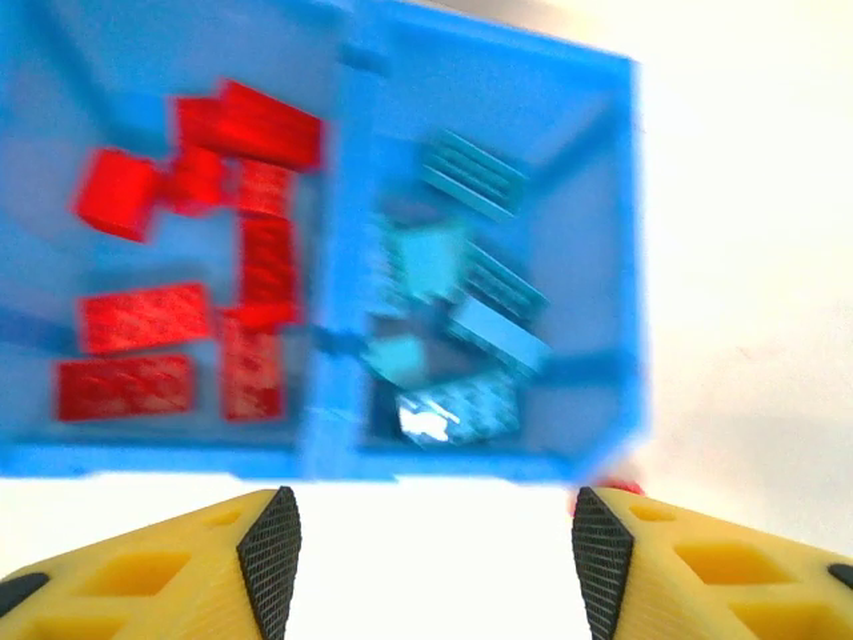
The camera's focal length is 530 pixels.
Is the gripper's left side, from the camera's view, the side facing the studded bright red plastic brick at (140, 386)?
Yes.
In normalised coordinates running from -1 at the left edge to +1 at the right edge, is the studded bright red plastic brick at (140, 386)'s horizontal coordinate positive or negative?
Negative.
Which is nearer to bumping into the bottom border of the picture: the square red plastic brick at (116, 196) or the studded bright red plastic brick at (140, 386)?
The studded bright red plastic brick.
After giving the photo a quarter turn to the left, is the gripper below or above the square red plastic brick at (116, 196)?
Above.
